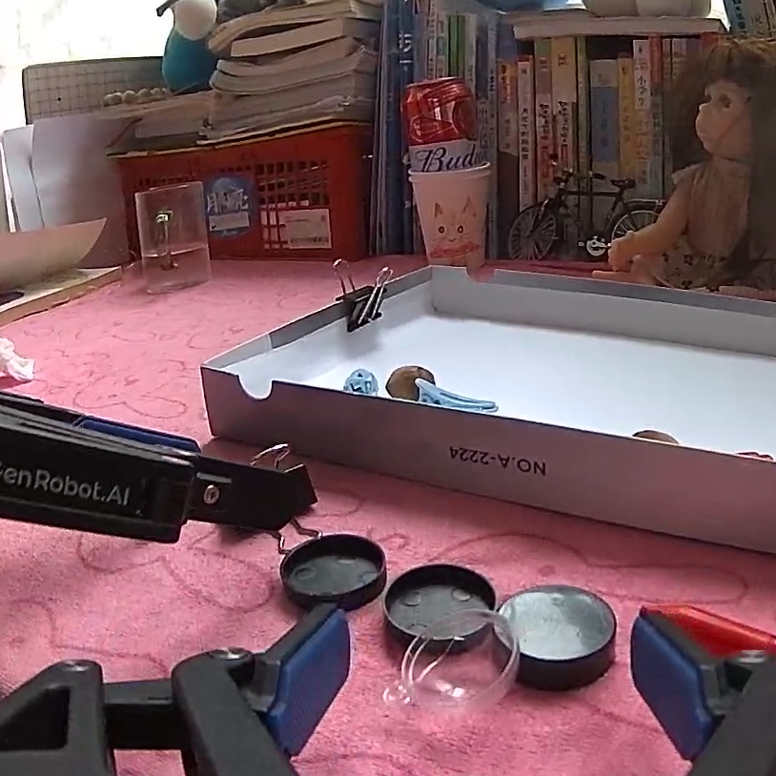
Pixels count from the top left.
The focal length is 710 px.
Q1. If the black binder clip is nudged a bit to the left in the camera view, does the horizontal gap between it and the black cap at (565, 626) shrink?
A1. no

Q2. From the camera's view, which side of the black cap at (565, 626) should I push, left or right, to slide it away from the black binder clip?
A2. left

